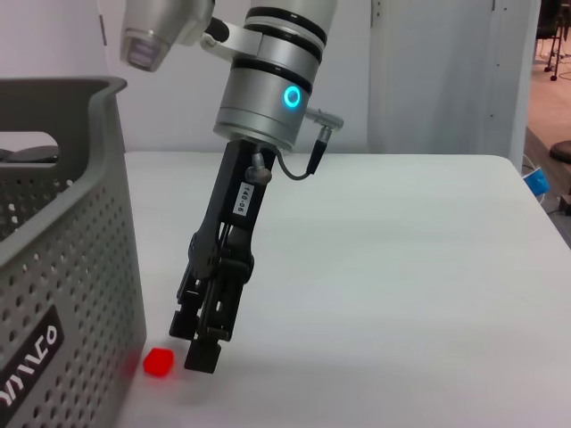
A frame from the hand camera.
width of the small red block (meters)?

I'd say 0.021 m.

Tell me the distance between the camera and the small red block. Give it in meters.

Its depth is about 0.378 m.

